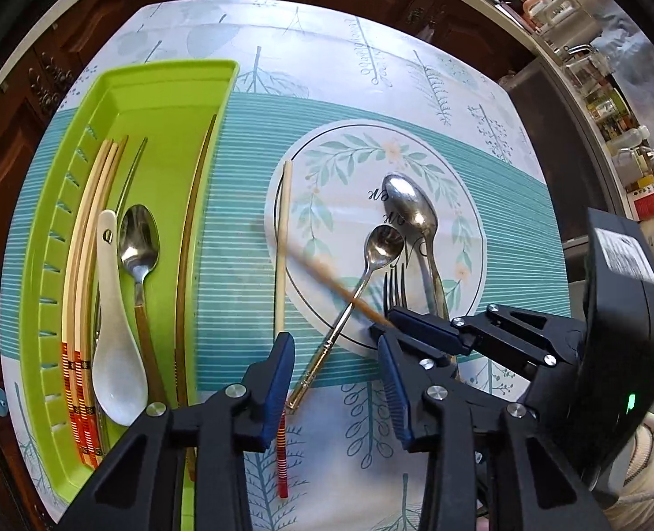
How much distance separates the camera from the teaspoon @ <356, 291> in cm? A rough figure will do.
about 18 cm
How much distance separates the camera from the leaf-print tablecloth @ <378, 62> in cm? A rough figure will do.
about 25 cm
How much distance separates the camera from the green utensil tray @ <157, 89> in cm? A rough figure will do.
about 14 cm
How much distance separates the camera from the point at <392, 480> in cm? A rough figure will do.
about 16 cm
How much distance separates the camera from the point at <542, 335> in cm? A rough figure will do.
about 12 cm
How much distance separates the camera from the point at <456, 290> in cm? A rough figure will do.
about 21 cm
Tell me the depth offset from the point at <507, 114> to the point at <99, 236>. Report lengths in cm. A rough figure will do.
about -23 cm
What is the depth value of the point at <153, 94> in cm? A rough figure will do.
about 15 cm
